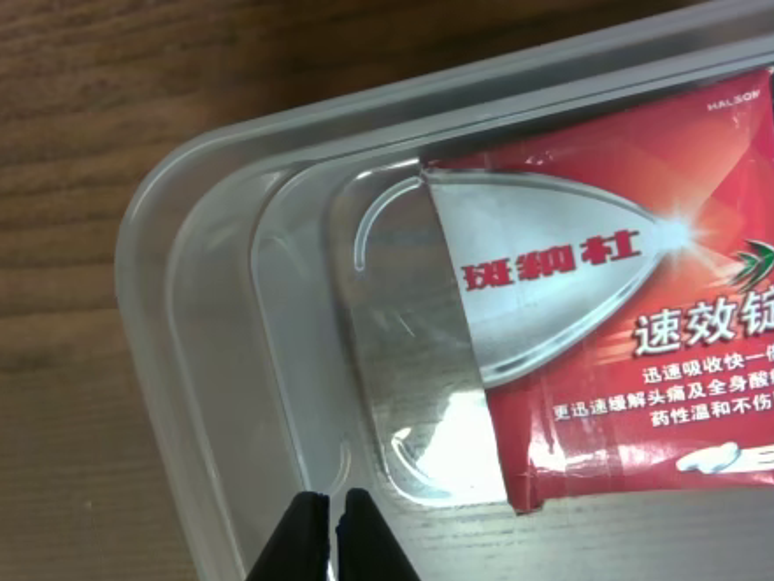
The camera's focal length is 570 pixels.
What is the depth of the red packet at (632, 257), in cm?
12.9
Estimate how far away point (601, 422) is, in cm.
13.1
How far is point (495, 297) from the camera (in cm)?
13.1
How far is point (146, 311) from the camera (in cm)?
19.0
